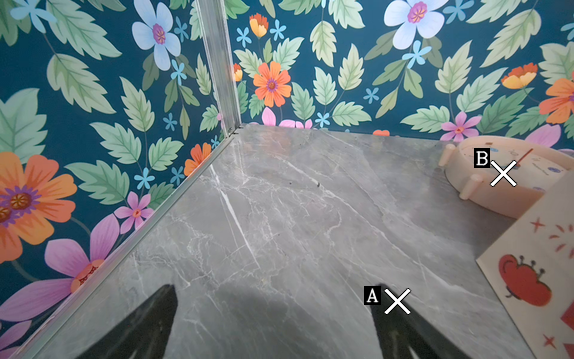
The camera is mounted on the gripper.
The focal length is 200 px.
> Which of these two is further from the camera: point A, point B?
Point B
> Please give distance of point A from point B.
11.3 inches
